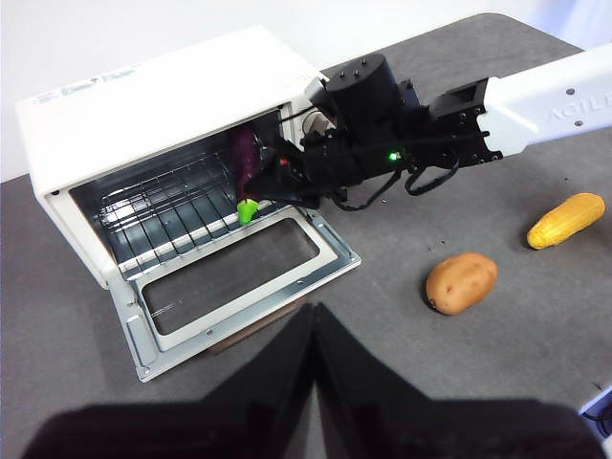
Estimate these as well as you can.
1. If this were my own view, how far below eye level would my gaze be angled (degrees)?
49
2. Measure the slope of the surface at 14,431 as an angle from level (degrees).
0
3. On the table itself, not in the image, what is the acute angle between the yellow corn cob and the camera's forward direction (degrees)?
65
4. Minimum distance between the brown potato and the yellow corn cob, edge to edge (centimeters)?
9.4
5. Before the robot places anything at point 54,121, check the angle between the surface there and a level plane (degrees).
0
